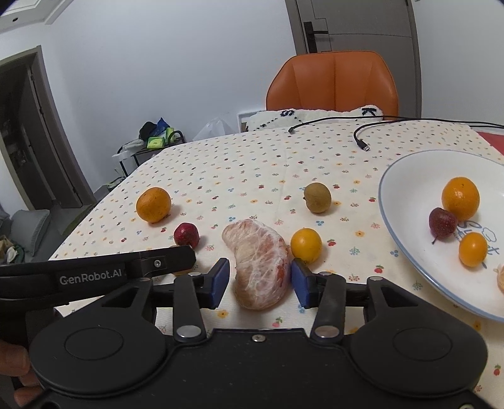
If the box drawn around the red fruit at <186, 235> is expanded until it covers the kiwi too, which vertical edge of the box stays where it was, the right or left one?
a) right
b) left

b) left

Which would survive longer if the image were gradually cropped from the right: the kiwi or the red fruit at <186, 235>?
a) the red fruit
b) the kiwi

a) the red fruit

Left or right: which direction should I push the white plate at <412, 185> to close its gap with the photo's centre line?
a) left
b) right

a) left

